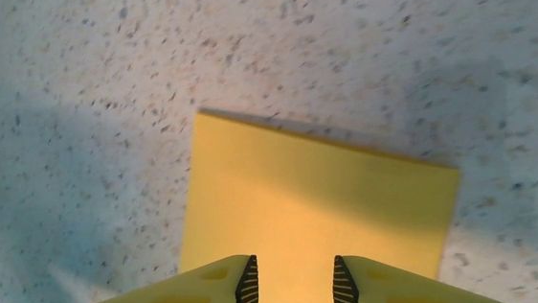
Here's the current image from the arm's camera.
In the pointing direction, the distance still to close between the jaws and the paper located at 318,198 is 0.038 metres.
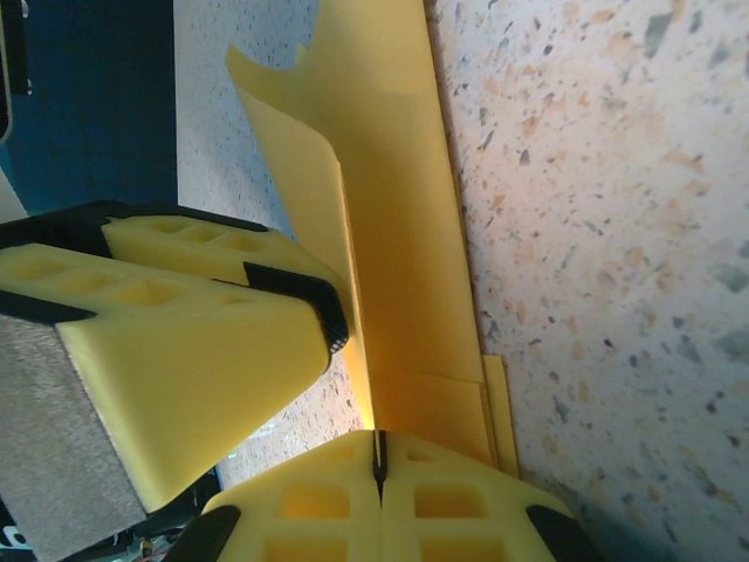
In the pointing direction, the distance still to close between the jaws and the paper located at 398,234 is 0.023 metres.
